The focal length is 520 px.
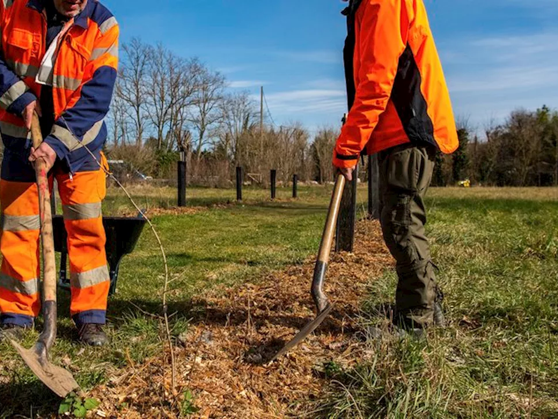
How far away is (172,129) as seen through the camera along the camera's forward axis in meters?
42.7

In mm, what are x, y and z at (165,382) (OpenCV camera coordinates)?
(-495, 753, 2238)

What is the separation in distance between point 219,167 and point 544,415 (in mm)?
27908

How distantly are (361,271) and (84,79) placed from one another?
3.04 metres

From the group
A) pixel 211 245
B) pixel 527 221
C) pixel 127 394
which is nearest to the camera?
pixel 127 394

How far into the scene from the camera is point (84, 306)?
297 cm

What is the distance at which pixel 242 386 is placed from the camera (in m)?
2.37

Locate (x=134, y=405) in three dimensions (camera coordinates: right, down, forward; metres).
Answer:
(-0.60, 0.82, 2.13)

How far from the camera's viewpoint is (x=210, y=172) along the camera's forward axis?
1170 inches

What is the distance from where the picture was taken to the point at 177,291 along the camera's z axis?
4394 mm

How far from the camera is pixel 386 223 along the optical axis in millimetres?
2981

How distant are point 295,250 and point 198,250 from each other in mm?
1402

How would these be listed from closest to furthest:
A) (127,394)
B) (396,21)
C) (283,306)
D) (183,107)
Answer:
1. (127,394)
2. (396,21)
3. (283,306)
4. (183,107)

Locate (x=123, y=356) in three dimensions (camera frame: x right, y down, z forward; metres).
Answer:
(-0.79, 0.75, 2.60)

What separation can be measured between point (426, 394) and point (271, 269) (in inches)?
134

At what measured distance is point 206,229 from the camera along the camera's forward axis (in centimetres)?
1001

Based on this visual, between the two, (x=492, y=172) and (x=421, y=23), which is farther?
(x=492, y=172)

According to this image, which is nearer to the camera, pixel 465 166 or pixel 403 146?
pixel 403 146

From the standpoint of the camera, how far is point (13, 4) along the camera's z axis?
288 centimetres

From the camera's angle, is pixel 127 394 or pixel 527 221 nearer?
pixel 127 394

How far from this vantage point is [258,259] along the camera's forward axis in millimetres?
6202

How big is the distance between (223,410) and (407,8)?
2186 mm

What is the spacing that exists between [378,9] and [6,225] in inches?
95.1
